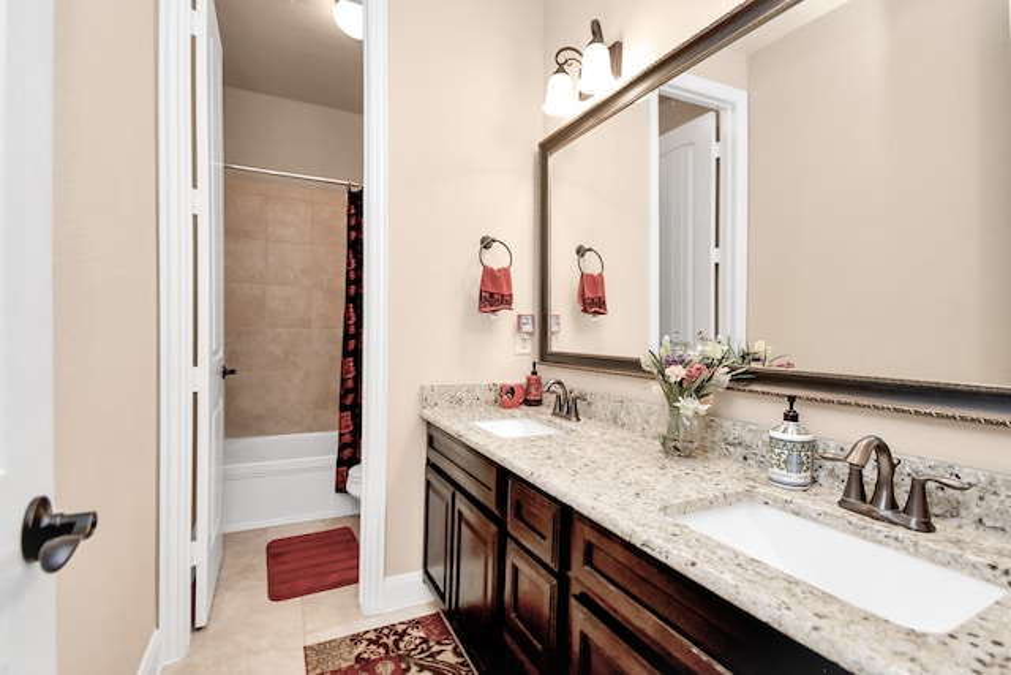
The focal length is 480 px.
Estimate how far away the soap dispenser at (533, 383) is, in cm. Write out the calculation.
Edge pixels: (533, 361), (533, 406)
Physical size ≈ 19.9 cm
Apparent size = 406 − 361 = 45 px
Distance = focal length × physical size ÷ apparent size = 480 × 19.9 ÷ 45 = 212.3 cm
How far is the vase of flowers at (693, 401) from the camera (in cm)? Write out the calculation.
Edge pixels: (700, 334), (699, 452)
Physical size ≈ 32.2 cm
Apparent size = √((700 − 699)² + (452 − 334)²) = 118 px
Distance = focal length × physical size ÷ apparent size = 480 × 32.2 ÷ 118 = 131.0 cm
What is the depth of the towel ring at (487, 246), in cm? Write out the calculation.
Edge pixels: (478, 251), (512, 252)
Physical size ≈ 15.2 cm
Apparent size = √((512 − 478)² + (252 − 251)²) = 34 px
Distance = focal length × physical size ÷ apparent size = 480 × 15.2 ÷ 34 = 214.6 cm
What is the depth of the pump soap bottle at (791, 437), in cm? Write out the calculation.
Edge pixels: (791, 395), (791, 489)
Physical size ≈ 21.2 cm
Apparent size = 489 − 395 = 94 px
Distance = focal length × physical size ÷ apparent size = 480 × 21.2 ÷ 94 = 108.3 cm
